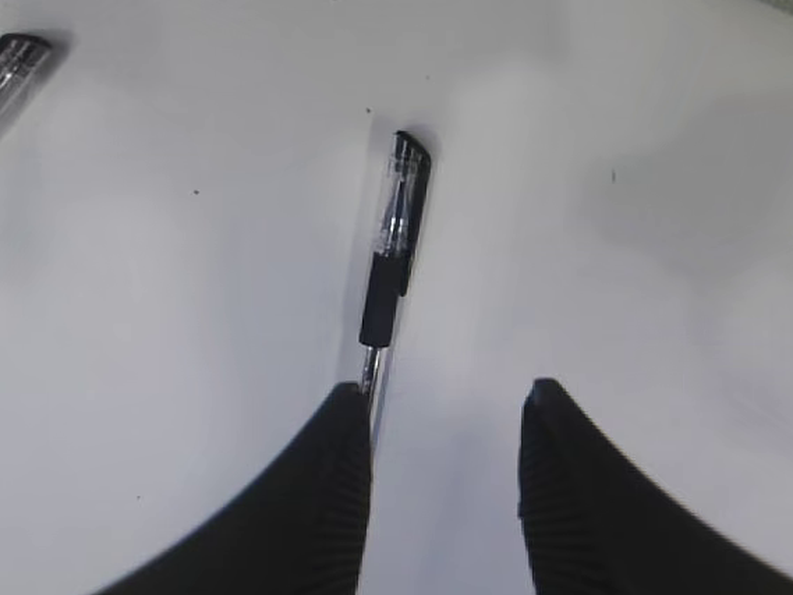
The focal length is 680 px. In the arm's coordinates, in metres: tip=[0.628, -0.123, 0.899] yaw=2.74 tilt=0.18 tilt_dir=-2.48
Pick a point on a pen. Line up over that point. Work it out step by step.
Pen: pixel (407, 179)
Where the gripper would land: (409, 255)
Offset right in the picture ~ 0.000 m
Offset up in the picture ~ 0.023 m
Picture right, in the arm's axes = (cos(yaw), sin(yaw)) = (cos(2.74), sin(2.74)) = (-0.920, 0.391)
Picture up, in the arm's axes = (-sin(yaw), cos(yaw)) = (-0.391, -0.920)
Move = offset right * picture right + offset up * picture up = 0.000 * (-0.920, 0.391) + 0.023 * (-0.391, -0.920) = (-0.009, -0.021) m
Target = tip + move = (0.628, -0.123) + (-0.009, -0.021) = (0.619, -0.144) m
Length of the move = sqrt((-0.009)**2 + (-0.021)**2) = 0.023 m
Lined up before moving (within 0.02 m)? 0.023 >= 0.02, so no
